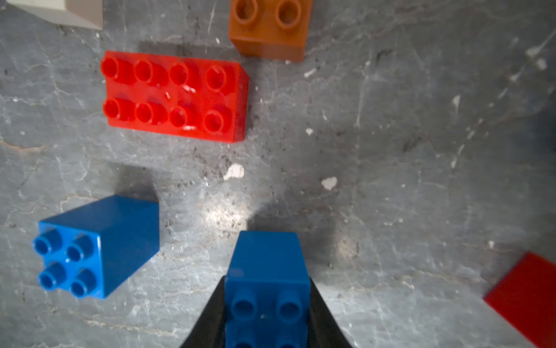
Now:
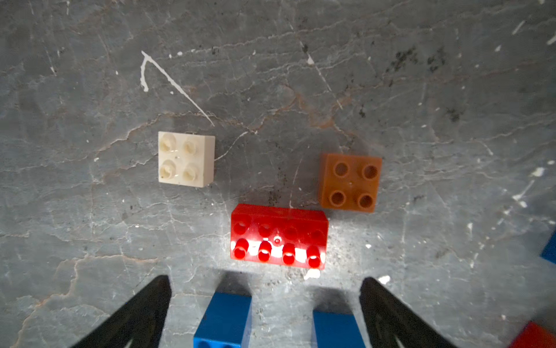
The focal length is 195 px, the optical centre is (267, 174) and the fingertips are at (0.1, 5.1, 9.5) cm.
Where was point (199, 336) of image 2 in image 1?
[51, 222]
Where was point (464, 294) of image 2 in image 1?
[438, 208]
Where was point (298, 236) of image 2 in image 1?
[192, 83]
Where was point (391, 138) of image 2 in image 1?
out of view
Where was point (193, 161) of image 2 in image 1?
out of view
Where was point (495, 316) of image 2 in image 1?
[478, 242]
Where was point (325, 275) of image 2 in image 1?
[250, 174]
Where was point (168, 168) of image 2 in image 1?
out of view
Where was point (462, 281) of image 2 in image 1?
[437, 187]
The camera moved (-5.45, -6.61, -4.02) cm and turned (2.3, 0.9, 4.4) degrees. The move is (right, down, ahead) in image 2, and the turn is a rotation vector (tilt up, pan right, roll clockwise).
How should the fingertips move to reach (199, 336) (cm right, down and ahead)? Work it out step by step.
In image 1: (51, 222)
Lens distortion: small
Corrected for the turn = (51, 222) rotated by (-2.3, -0.9, -4.4) degrees = (46, 248)
Disparity in x = 46 - 199 = -153 px
Pixels from centre = 46 - 267 = -221 px
Depth = (focal length * move right - pixels from centre * move ahead) / disparity = (195 * (-5.45) - (-221) * (-4.02)) / (-153) = (-1062.75 - 888.42) / (-153) = -1951.17 / (-153) = 12.8 cm
Right of the camera ≈ -4.4 cm
Down from the camera ≈ 9.9 cm
Offset = (right, down, depth) - fingertips = (-4.4, 9.9, 12.8) - (0.1, 5.1, 9.5) = (-4.5, 4.8, 3.3) cm
Between the fingers? no
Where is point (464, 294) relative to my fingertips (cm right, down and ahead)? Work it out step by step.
In image 1: (438, 208)
Lens distortion: small
Corrected for the turn = (438, 208) rotated by (-2.3, -0.9, -4.4) degrees = (436, 203)
Disparity in y = 203 - 294 = -91 px
Pixels from centre = 203 - 174 = 29 px
Depth = (focal length * move down - pixels from centre * move ahead) / disparity = (195 * (-6.61) - 29 * (-4.02)) / (-91) = (-1288.95 - (-116.58)) / (-91) = -1172.37 / (-91) = 12.9 cm
Right of the camera ≈ 13.0 cm
Down from the camera ≈ 7.4 cm
Offset = (right, down, depth) - fingertips = (13.0, 7.4, 12.9) - (0.1, 5.1, 9.5) = (12.9, 2.3, 3.4) cm
Between the fingers? no
